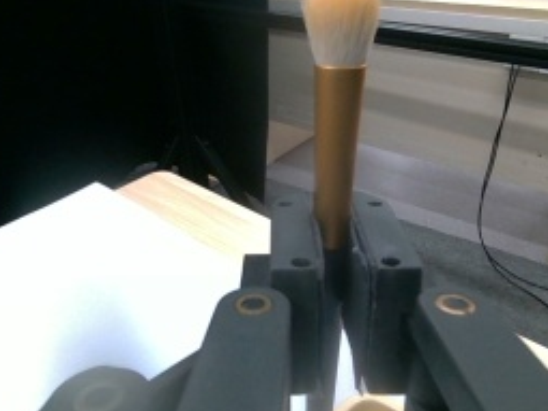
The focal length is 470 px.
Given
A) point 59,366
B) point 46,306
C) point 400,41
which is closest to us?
point 59,366

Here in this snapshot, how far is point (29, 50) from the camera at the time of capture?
1.236 meters

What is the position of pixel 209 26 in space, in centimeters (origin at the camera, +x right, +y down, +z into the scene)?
(-18.7, -52.2, 136.3)

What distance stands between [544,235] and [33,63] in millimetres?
1578

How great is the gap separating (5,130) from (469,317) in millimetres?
1407

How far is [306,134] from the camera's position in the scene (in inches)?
85.62

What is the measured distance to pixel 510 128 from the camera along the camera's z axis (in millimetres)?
1278

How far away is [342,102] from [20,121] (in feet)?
4.576

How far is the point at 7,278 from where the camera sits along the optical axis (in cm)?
48.0

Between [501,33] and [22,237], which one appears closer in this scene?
[22,237]

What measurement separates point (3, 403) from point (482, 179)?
1.542m

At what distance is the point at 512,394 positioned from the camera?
5.1cm

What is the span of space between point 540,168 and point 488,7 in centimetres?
46.5

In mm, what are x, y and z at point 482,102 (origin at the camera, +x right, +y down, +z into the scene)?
(587, -290, 1291)

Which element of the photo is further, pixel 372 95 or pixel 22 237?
pixel 372 95

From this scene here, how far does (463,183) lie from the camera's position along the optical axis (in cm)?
162.1

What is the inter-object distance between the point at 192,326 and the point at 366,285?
35.5 cm

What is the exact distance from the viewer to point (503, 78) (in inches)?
48.25

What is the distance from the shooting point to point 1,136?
1245 millimetres

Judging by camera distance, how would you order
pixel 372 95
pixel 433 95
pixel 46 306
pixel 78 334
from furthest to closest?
1. pixel 372 95
2. pixel 433 95
3. pixel 46 306
4. pixel 78 334

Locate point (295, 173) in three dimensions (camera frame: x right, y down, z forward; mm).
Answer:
(94, -137, 1987)

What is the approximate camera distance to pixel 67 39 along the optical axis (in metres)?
1.308

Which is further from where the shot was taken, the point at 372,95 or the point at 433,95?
the point at 372,95
